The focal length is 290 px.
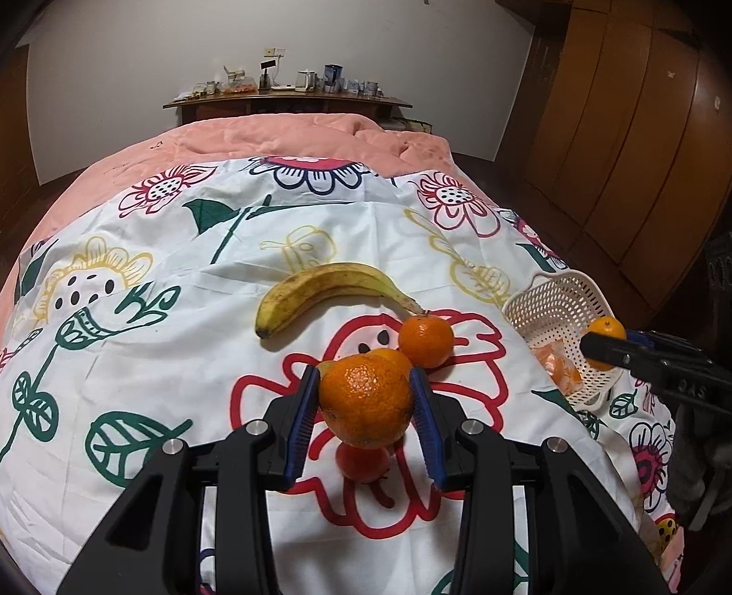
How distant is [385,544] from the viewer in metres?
0.11

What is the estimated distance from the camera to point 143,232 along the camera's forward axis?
0.34 metres

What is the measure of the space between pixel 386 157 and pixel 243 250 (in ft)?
1.73

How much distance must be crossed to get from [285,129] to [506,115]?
10.368 feet

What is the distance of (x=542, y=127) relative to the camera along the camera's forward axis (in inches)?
64.71

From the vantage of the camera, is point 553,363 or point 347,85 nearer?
point 553,363

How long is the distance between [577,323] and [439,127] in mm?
3007

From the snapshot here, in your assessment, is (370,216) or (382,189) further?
(382,189)

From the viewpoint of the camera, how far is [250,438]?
0.07m

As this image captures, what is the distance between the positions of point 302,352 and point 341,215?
0.547ft

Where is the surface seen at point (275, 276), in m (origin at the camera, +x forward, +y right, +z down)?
(0.234, -0.076, -0.018)

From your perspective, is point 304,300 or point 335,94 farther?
point 335,94

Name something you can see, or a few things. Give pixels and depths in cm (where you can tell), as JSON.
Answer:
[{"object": "flowered sheet", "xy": [145, 368], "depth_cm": 13.3}, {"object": "red tomato", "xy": [363, 462], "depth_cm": 13.5}, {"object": "pink quilt", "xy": [296, 140], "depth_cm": 67.6}, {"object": "mandarin", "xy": [425, 343], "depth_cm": 18.4}, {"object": "banana", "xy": [325, 287], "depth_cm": 22.8}, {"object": "wooden wardrobe", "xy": [623, 135]}]

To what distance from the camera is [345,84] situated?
2096mm

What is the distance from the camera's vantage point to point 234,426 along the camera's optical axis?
141mm

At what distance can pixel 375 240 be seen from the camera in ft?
0.93

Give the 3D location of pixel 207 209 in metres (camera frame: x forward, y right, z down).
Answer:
(0.353, -0.225, -0.127)

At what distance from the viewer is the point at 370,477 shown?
13.3 centimetres
